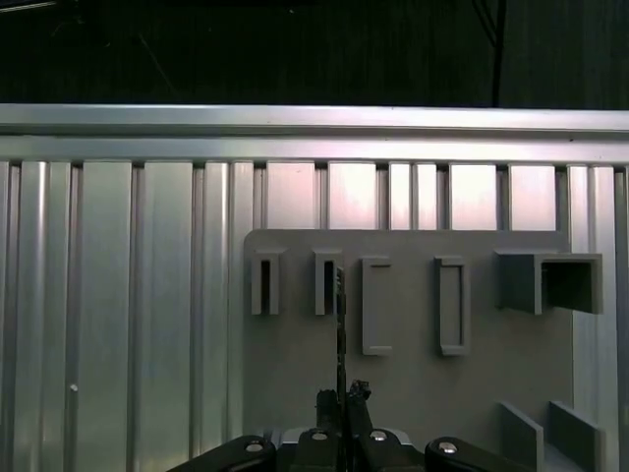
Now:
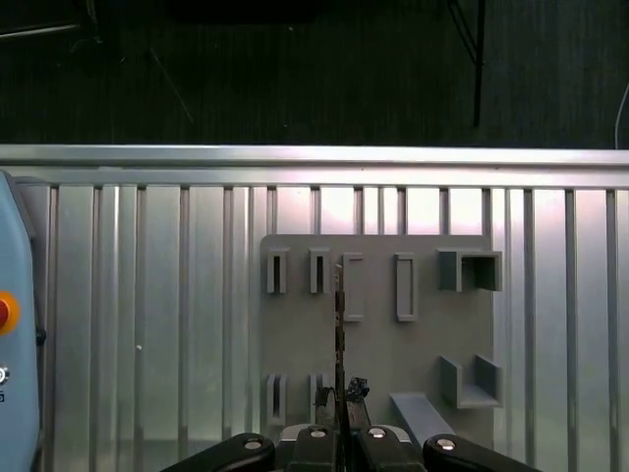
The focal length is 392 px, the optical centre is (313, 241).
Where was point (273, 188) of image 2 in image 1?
[263, 165]
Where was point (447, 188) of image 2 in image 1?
[507, 165]
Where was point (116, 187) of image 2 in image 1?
[41, 163]
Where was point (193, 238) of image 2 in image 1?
[149, 235]
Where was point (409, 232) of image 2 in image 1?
[453, 227]
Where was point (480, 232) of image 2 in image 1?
[553, 228]
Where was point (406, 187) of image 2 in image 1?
[449, 164]
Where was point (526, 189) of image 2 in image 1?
[617, 167]
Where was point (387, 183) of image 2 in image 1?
[423, 158]
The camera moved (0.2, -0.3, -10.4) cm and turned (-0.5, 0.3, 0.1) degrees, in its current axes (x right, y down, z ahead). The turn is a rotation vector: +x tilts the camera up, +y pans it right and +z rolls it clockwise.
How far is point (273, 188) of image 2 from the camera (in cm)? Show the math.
In image 1: (263, 165)
Lens distortion: small
Corrected for the turn = (263, 165) rotated by (0.5, -0.3, -0.1) degrees = (261, 161)
Parallax in y = 161 − 188 = -27 px
Pixels from centre = 161 − 241 = -80 px
Depth = (focal length × move down − pixels from centre × move ahead) ÷ parallax = (392 × (-0.3) − (-80) × (-10.4)) ÷ (-27) = (-117.6 − 832) ÷ (-27) = -949.6 ÷ (-27) = 35.2 cm
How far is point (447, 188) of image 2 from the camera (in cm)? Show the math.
In image 1: (507, 165)
Lens distortion: small
Corrected for the turn = (507, 165) rotated by (0.5, -0.3, -0.1) degrees = (505, 161)
Parallax in x = 505 − 447 = 58 px
Pixels from centre = 505 − 313 = 192 px
Depth = (focal length × move right − pixels from centre × move ahead) ÷ parallax = (392 × 0.2 − 192 × (-10.4)) ÷ 58 = (78.4 − (-1996.8)) ÷ 58 = 2075.2 ÷ 58 = 35.8 cm
